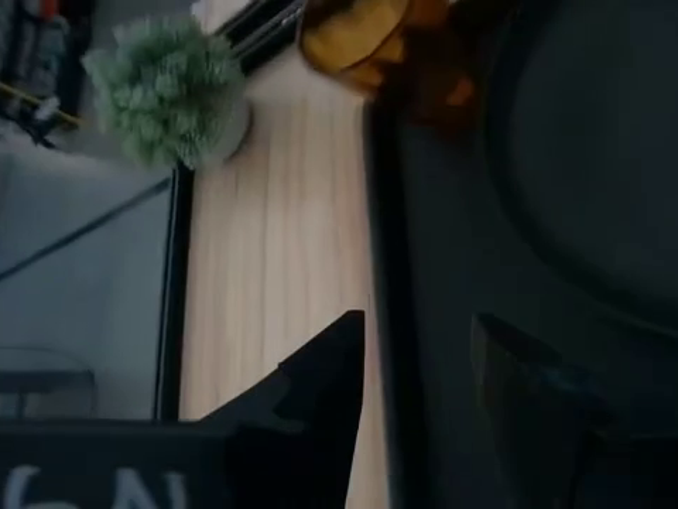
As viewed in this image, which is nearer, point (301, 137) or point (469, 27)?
point (469, 27)

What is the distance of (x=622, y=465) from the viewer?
50mm

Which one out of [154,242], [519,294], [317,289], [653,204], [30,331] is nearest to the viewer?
[653,204]

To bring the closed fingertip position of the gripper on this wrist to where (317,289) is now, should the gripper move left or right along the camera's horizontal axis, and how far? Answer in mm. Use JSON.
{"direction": "left", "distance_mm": 39}

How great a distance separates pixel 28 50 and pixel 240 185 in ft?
13.347

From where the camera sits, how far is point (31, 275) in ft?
11.214

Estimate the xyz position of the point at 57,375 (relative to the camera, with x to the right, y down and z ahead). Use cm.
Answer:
(-144.6, 62.4, 249.3)

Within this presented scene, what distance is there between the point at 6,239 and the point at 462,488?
4610 mm

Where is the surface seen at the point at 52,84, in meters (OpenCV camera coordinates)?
(-2.145, -1.286, 3.666)

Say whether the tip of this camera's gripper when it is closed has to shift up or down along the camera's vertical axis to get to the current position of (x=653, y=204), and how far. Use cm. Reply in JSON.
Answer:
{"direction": "up", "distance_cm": 4.6}

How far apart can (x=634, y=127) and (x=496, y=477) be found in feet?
0.698

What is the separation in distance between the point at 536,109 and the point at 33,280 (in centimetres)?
382.4

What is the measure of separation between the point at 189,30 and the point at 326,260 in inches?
9.31

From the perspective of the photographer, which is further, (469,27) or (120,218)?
(120,218)

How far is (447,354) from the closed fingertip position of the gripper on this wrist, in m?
0.199

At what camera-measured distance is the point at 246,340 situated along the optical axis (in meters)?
0.433

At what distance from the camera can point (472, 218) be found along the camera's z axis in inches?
11.94

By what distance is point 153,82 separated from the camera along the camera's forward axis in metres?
0.404

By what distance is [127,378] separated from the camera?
7.426 ft

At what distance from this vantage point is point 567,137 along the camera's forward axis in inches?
10.11

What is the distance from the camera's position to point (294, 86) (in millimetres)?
471

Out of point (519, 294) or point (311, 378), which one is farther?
point (519, 294)

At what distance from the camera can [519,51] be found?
0.280 meters

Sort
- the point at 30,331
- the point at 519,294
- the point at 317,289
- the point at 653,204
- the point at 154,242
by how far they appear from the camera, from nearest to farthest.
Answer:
the point at 653,204
the point at 519,294
the point at 317,289
the point at 154,242
the point at 30,331

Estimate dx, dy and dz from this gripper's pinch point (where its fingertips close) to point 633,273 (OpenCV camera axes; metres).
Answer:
(0.129, -0.010, 0.111)

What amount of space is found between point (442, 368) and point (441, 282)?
5.8 centimetres

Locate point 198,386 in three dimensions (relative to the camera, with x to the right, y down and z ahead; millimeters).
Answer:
(-138, 131, 466)
